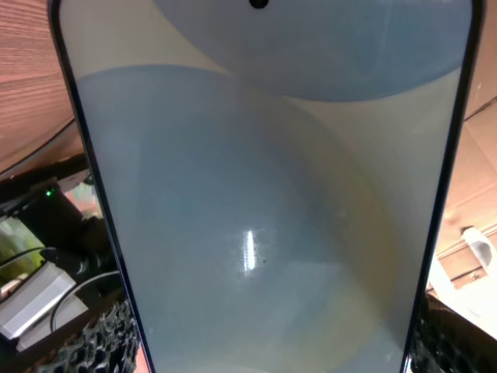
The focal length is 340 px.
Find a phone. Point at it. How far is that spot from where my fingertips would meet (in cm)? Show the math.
Where the fingertips would meet: at (277, 306), depth ≈ 9.5 cm
Phone: at (269, 109), depth ≈ 6.7 cm
Ahead = object depth - fingertip depth = 6.7 - 9.5 = -2.8 cm
Right of the fingertips ≈ -0.1 cm
Down from the fingertips ≈ -4.9 cm
Distance = √(ahead² + right² + down²) = √((-2.8)² + (-0.1)² + (-4.9)²) = 5.6 cm
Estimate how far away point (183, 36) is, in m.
0.062
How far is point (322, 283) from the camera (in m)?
0.083
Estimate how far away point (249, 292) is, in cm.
8.6
